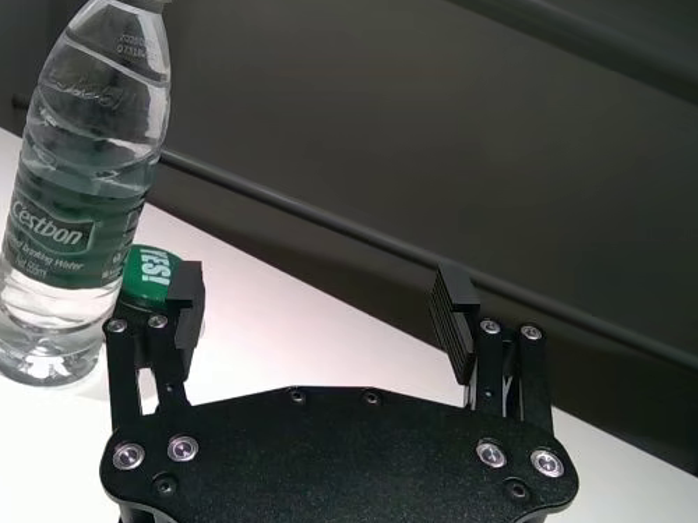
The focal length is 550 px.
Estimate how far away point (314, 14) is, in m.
0.869
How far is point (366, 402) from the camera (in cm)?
11.2
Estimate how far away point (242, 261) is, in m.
0.487
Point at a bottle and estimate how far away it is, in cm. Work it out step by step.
Position in the image: (98, 113)
Edge pixels: (22, 145), (152, 177)
Span in pixels = √((152 − 22)² + (177 − 145)²) = 134 px
Physical span ≈ 5.5 cm
Distance from the camera = focal length × physical span / span in pixels = 550 × 5.5 / 134 = 22.6 cm
